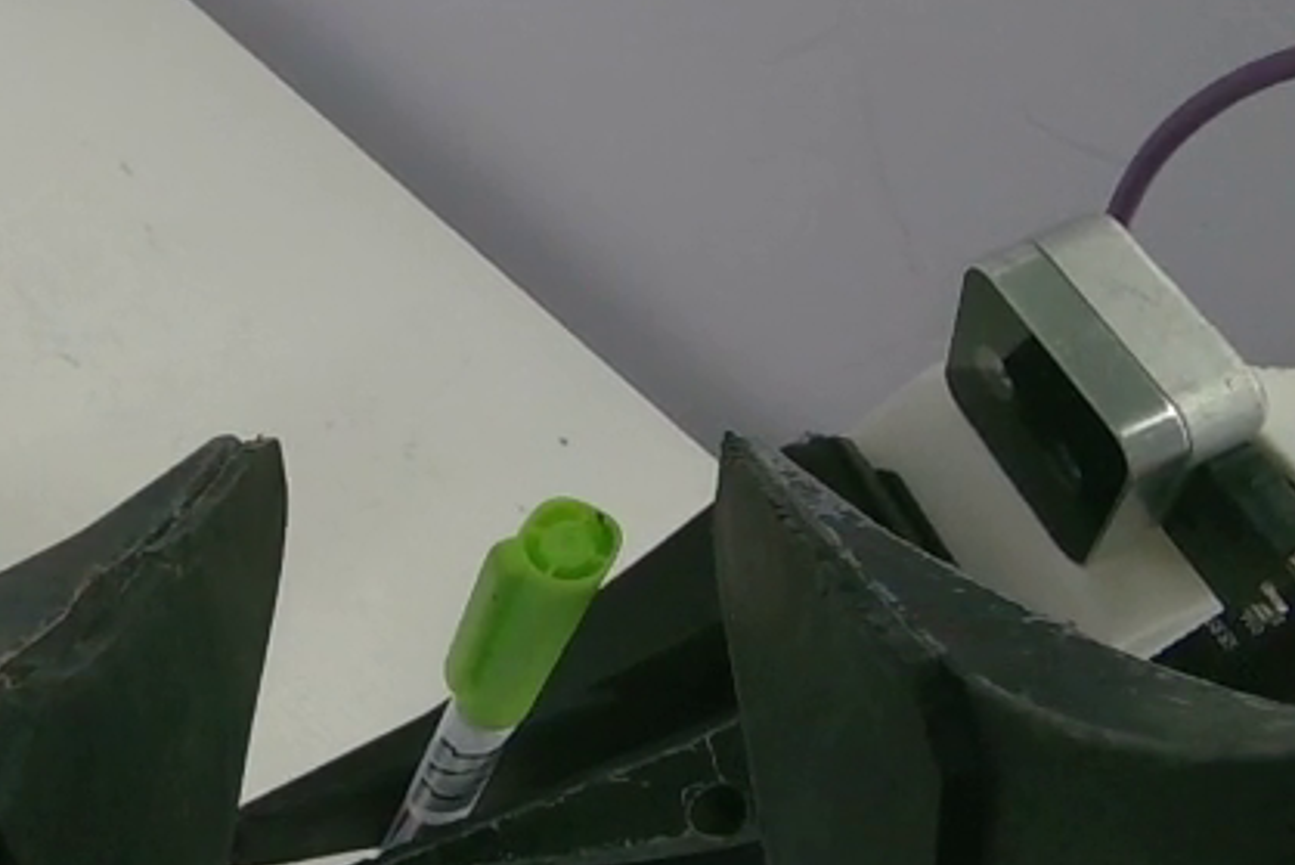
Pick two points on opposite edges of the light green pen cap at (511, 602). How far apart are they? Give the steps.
Physical size ≈ 1.3 cm
Edge pixels: (479, 584), (568, 634)
Size in pixels = √((568 − 479)² + (634 − 584)²) = 102 px
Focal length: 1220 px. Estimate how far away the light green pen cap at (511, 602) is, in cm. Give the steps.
Depth = focal length × physical size / size in pixels = 1220 × 1.3 / 102 = 15.5 cm
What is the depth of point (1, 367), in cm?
58.9
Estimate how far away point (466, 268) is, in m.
0.813
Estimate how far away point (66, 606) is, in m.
0.090
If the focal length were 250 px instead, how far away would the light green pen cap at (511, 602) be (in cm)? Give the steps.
Depth = focal length × physical size / size in pixels = 250 × 1.3 / 102 = 3.2 cm
